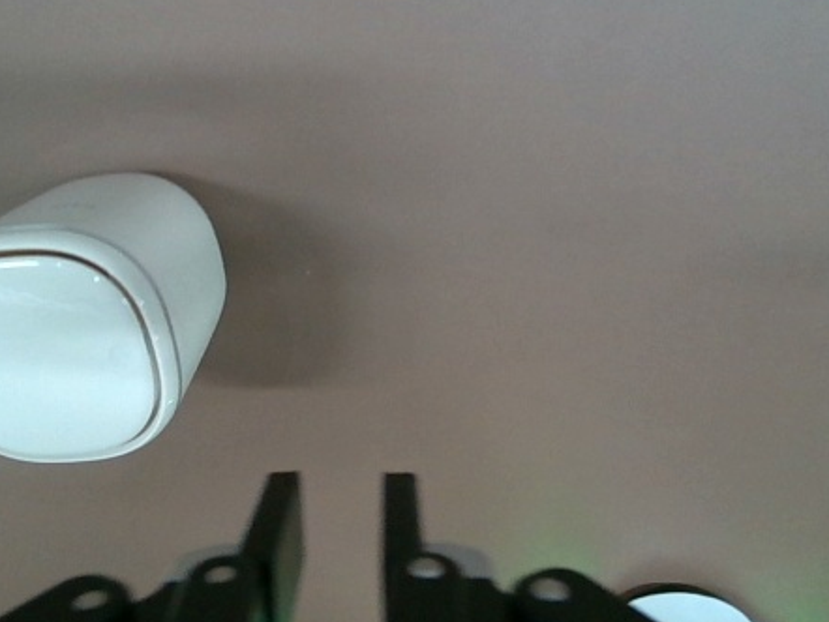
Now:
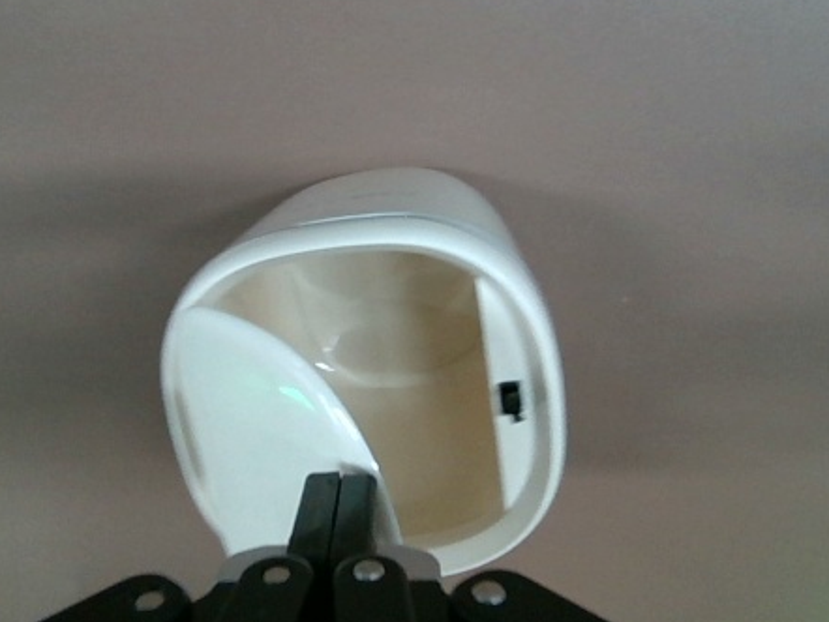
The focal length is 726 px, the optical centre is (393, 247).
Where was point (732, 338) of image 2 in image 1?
[386, 303]
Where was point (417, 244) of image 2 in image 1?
[54, 248]
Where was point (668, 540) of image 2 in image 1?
[355, 447]
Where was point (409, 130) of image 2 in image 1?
[138, 143]
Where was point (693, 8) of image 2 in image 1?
[336, 64]
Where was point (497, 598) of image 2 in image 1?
on the gripper
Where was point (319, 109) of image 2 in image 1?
[70, 124]
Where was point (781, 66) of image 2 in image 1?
[403, 109]
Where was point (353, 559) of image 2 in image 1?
on the gripper
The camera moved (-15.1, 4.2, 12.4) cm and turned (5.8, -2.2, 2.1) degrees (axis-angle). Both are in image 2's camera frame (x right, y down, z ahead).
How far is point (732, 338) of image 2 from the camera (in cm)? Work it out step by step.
Same point in image 1: (386, 303)
Lens distortion: small
Corrected for the turn = (386, 303) rotated by (-5.8, 2.2, -2.1) degrees = (417, 378)
Parallax in x = 417 − 732 = -315 px
Pixels from centre = 417 − 393 = 24 px
Depth = (focal length × move right − pixels from centre × move ahead) ÷ parallax = (726 × (-15.1) − 24 × 12.4) ÷ (-315) = (-10962.6 − 297.6) ÷ (-315) = -11260.2 ÷ (-315) = 35.7 cm
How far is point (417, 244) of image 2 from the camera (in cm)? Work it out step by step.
Same point in image 1: (54, 248)
Lens distortion: small
Corrected for the turn = (54, 248) rotated by (-5.8, 2.2, -2.1) degrees = (87, 333)
Parallax in x = 87 − 417 = -330 px
Pixels from centre = 87 − 393 = -306 px
Depth = (focal length × move right − pixels from centre × move ahead) ÷ parallax = (726 × (-15.1) − (-306) × 12.4) ÷ (-330) = (-10962.6 − (-3794.4)) ÷ (-330) = -7168.2 ÷ (-330) = 21.7 cm
